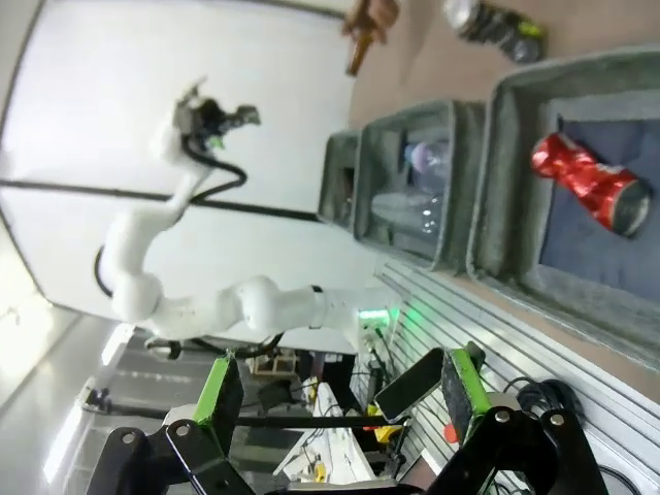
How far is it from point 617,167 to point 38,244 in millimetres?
1897

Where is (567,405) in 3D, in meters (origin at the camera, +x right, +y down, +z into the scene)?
(0.318, 0.202, 0.408)

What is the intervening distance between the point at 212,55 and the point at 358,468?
1.44 m

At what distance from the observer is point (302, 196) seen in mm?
1418

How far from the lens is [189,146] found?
786mm

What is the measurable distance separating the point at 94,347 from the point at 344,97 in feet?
11.34

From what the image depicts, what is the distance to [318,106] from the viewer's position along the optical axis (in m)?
1.36

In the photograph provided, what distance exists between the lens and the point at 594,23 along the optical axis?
0.28m

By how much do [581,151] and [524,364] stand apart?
14.26 inches

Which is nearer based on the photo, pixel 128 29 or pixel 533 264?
pixel 533 264

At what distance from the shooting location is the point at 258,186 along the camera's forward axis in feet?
4.52

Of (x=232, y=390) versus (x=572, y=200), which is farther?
(x=572, y=200)

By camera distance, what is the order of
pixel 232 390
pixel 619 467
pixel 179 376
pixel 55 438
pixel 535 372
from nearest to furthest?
1. pixel 232 390
2. pixel 619 467
3. pixel 535 372
4. pixel 55 438
5. pixel 179 376

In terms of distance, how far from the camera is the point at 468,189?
41.9cm

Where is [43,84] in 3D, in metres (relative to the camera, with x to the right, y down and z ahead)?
(-1.142, -0.682, 1.077)

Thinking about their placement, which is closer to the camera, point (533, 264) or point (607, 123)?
point (607, 123)

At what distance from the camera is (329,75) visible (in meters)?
1.37

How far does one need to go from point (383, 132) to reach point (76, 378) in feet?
11.58

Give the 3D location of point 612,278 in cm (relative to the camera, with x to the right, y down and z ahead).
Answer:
(25.6, 2.1, 27.6)

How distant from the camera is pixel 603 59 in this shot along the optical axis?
215 mm

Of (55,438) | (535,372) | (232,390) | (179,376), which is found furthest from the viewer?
(179,376)

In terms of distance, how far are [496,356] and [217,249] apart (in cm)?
115.2

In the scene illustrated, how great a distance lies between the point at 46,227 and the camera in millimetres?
1285
